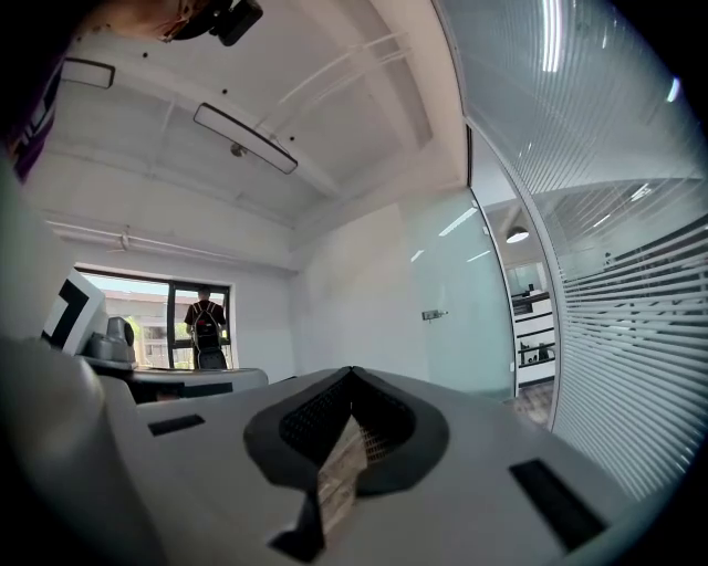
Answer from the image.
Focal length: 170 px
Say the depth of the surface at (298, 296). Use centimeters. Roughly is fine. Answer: 288 cm
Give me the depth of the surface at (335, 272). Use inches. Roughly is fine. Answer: 98 in
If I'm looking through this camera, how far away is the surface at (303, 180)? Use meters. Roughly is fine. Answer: 2.40 m
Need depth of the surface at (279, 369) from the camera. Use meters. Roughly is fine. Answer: 2.51 m
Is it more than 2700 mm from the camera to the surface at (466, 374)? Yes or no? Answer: no
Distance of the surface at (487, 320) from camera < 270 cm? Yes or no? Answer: yes
